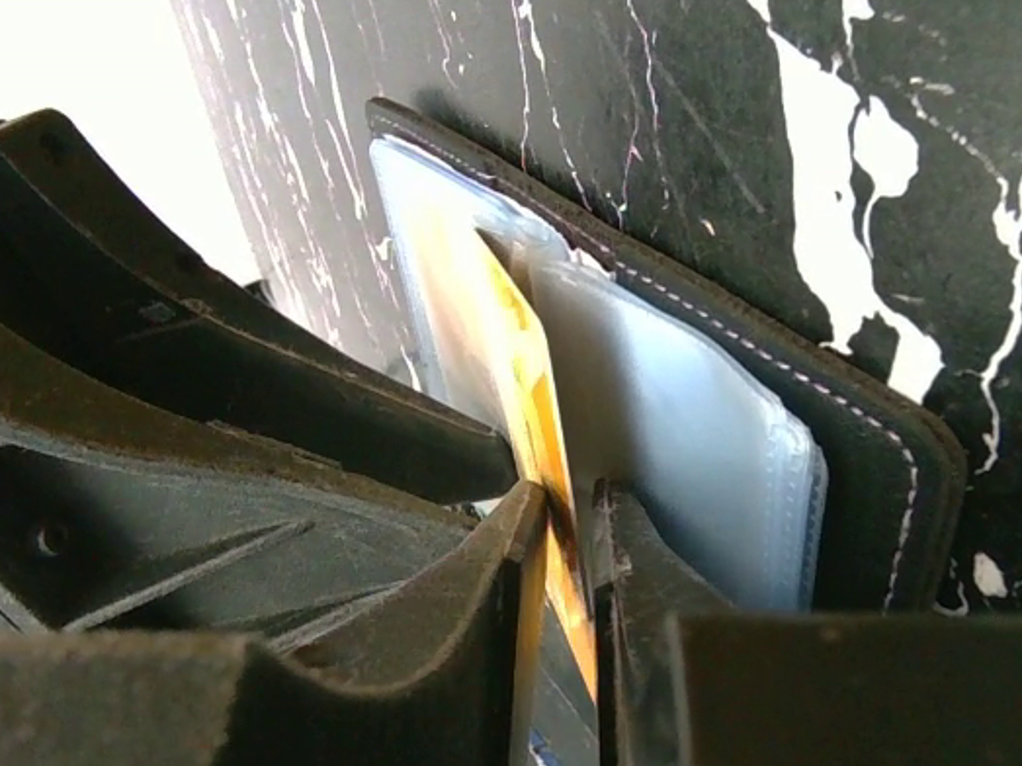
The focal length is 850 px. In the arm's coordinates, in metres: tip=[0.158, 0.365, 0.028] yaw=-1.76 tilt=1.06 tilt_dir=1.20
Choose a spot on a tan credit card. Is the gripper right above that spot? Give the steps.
Tan credit card: pixel (483, 321)
Going straight down, the gripper lands at: (566, 497)
Gap right in the image: about -0.036 m
Gap up in the image: about 0.016 m
Image right, in the arm's axes = (cos(yaw), sin(yaw)) = (cos(-1.76), sin(-1.76)) = (-0.188, -0.982)
Image up, in the arm's axes = (-sin(yaw), cos(yaw)) = (0.982, -0.188)
Move = gap right * image right + gap up * image up = -0.036 * (-0.188, -0.982) + 0.016 * (0.982, -0.188) = (0.022, 0.032) m
Goal = tip + move = (0.158, 0.365) + (0.022, 0.032) = (0.180, 0.397) m
Distance to move = sqrt(0.022^2 + 0.032^2) = 0.039 m
Lined up (within 0.02 m)? 0.039 >= 0.02, so no
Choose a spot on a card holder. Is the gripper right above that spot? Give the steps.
Card holder: pixel (886, 442)
Going straight down, the gripper lands at: (566, 497)
Gap right in the image: about 0.052 m
Gap up in the image: about 0.052 m
Image right, in the arm's axes = (cos(yaw), sin(yaw)) = (cos(-1.76), sin(-1.76)) = (-0.188, -0.982)
Image up, in the arm's axes = (-sin(yaw), cos(yaw)) = (0.982, -0.188)
Move = gap right * image right + gap up * image up = 0.052 * (-0.188, -0.982) + 0.052 * (0.982, -0.188) = (0.041, -0.061) m
Goal = tip + move = (0.158, 0.365) + (0.041, -0.061) = (0.199, 0.304) m
Distance to move = sqrt(0.041^2 + (-0.061)^2) = 0.073 m
Lined up (within 0.02 m)? 0.073 >= 0.02, so no
